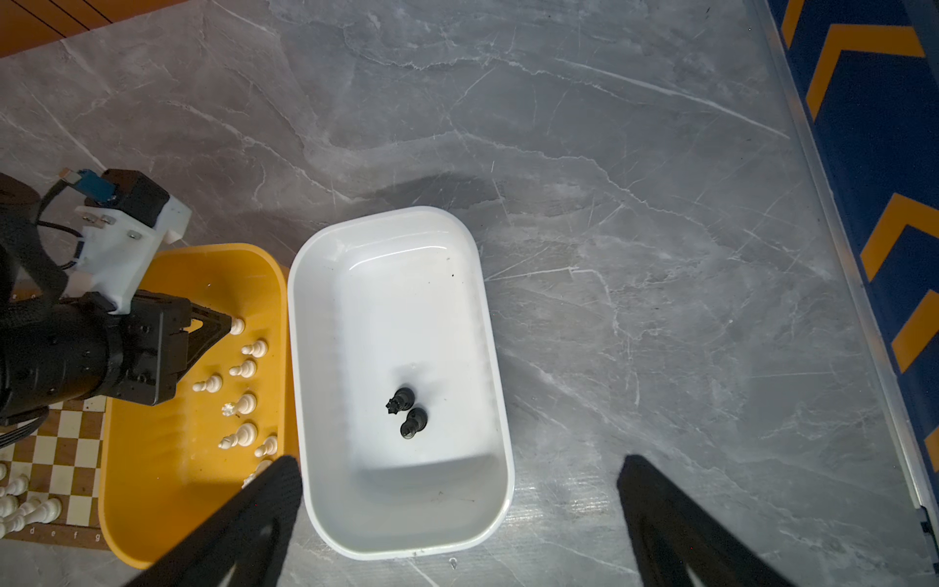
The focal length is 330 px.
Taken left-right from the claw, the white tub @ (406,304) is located 48 mm to the left.
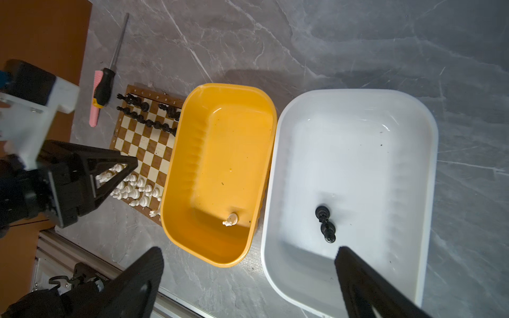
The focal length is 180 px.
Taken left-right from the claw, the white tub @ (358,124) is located 160 mm to the right.
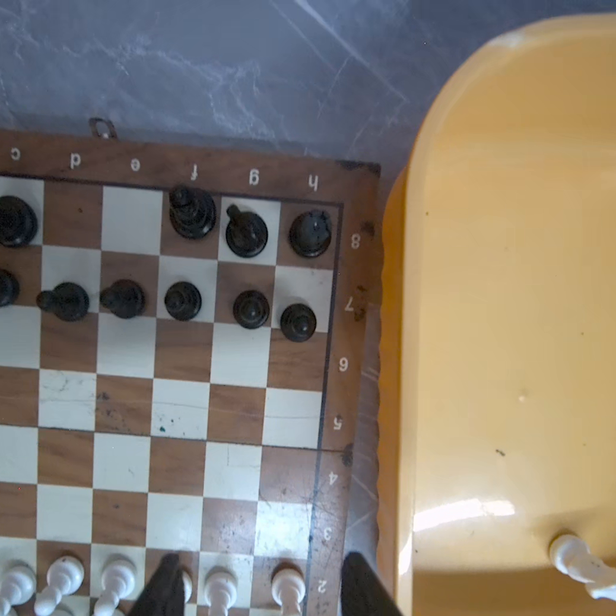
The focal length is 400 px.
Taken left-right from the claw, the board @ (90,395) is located 77 mm to the left.
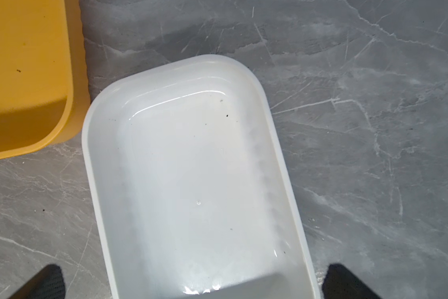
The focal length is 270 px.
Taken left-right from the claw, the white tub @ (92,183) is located 82 mm to the left.
